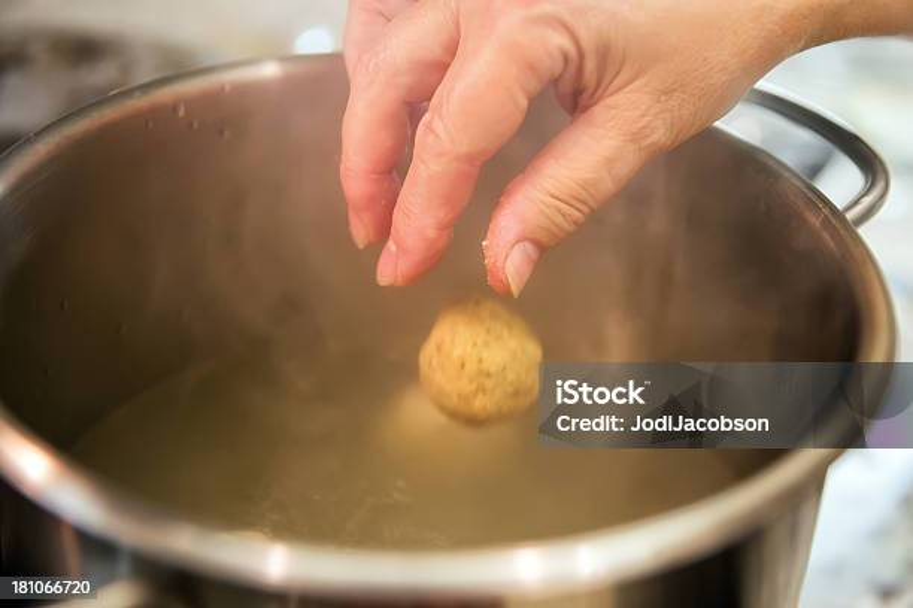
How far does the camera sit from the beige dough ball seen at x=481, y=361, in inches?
About 18.7 in.
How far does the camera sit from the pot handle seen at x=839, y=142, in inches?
About 19.7 in.
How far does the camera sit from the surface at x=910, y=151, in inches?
About 27.9 in.
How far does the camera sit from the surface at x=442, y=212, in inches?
About 18.0 in.
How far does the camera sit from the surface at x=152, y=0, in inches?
About 27.9 in.
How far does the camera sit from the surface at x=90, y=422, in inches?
About 21.8 in.
